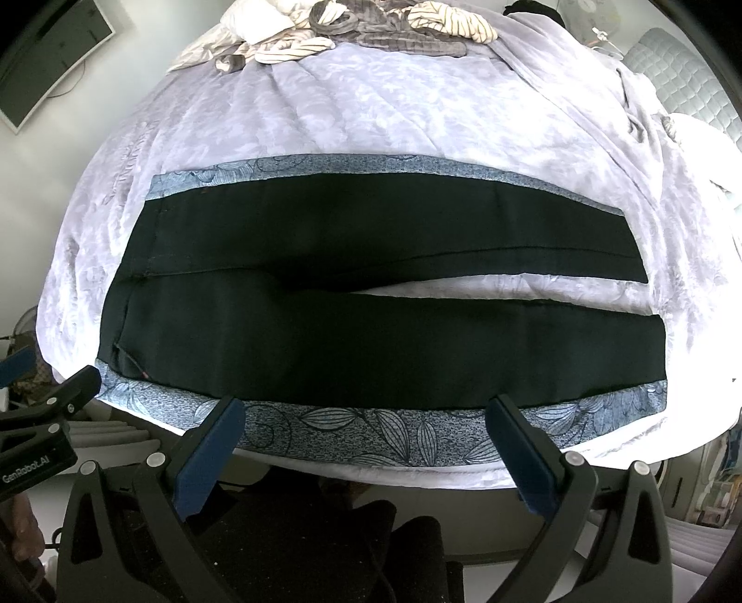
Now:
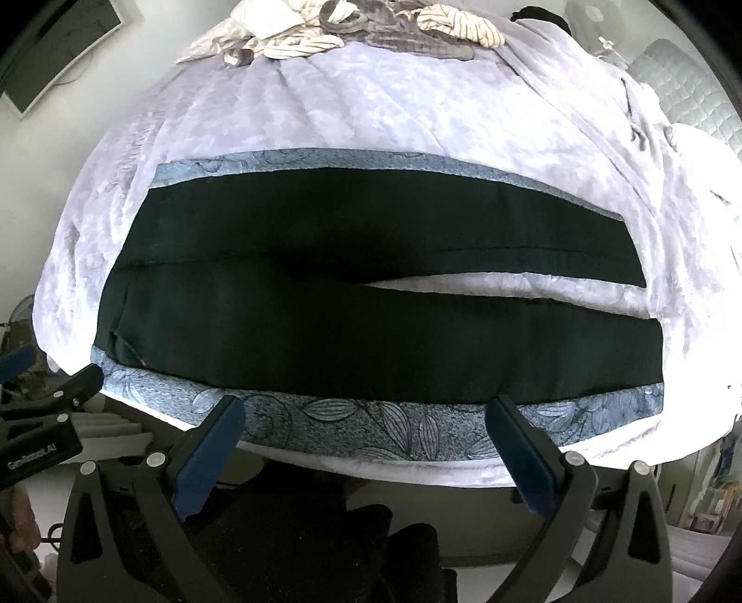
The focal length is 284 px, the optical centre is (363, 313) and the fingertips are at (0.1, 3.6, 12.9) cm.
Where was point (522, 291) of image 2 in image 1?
[520, 293]
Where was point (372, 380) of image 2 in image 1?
[370, 388]
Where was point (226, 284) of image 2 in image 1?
[225, 295]
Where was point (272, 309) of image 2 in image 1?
[271, 320]
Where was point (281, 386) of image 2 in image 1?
[281, 396]
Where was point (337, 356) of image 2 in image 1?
[335, 366]
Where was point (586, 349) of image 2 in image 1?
[587, 349]
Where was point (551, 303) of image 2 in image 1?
[549, 303]
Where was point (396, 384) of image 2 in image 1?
[393, 391]
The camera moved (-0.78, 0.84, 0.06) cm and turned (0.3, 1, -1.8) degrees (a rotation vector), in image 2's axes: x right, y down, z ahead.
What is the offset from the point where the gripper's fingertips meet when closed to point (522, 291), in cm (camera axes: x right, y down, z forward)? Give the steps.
Same point in image 1: (520, 293)
Lens distortion: too large to triangulate
Depth ≈ 26.7 cm
Right of the camera ≈ 16.8 cm
Down from the camera ≈ -2.3 cm
From the fingertips = (right, down, depth) − fingertips = (16.8, -2.3, 26.7) − (0.1, 3.6, 12.9) = (16.7, -5.9, 13.8) cm
Between the fingers? no
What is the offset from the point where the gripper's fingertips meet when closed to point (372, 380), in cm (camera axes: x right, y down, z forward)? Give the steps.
Same point in image 1: (370, 388)
Lens distortion: small
With the camera's turn undone = (370, 388) rotated by (-0.3, -1, 1.8) degrees = (363, 390)
Parallax in y = 390 − 380 = 10 px
Pixels from centre = 390 − 313 = 77 px
Depth = (focal length × move down − pixels from centre × move ahead) / parallax = (284 × 0.84 − 77 × 0.06) / 10 = (238.56 − 4.62) / 10 = 233.94 / 10 = 23.4 cm
Right of the camera = (x − centre x) × depth / focal length = (372 − 363) × 23.4 / 284 = 0.7 cm
Down from the camera = (y − centre y) × depth / focal length = (380 − 313) × 23.4 / 284 = 5.5 cm
From the fingertips = (right, down, depth) − fingertips = (0.7, 5.5, 23.4) − (0.1, 3.6, 12.9) = (0.6, 1.9, 10.5) cm
Between the fingers? no
